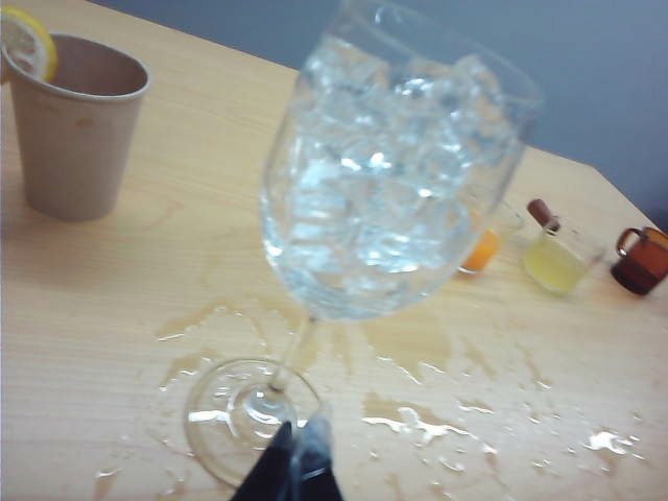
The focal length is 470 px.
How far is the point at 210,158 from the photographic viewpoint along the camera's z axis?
1.382ft

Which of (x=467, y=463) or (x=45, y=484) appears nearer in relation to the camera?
(x=45, y=484)

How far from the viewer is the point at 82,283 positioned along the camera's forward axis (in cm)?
27.0

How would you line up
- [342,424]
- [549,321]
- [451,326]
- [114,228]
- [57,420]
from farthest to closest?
[549,321] > [451,326] > [114,228] > [342,424] > [57,420]

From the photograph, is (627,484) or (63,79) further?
(627,484)

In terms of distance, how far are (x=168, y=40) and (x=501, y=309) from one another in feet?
1.633

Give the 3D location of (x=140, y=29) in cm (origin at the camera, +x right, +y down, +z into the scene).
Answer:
(-24.4, -26.8, 57.5)

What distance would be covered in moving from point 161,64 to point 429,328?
0.411 meters

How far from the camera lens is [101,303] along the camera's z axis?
0.265 meters

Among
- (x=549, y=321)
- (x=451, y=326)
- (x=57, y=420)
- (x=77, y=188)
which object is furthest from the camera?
(x=549, y=321)

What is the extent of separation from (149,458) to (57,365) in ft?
0.212

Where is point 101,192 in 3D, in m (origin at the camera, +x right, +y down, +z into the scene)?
(-0.151, -0.037, 0.299)

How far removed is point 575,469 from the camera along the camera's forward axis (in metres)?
0.308

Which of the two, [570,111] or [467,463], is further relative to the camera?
[570,111]

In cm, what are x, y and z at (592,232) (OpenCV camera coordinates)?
(34.5, -2.7, 65.8)

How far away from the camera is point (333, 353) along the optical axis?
303mm

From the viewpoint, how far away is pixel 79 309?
256 mm

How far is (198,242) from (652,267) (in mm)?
495

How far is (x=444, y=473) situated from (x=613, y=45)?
1.607 m

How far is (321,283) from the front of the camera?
154 mm

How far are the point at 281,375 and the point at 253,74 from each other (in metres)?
0.453

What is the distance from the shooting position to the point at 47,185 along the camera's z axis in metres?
0.281

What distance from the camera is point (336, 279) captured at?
15.2 centimetres
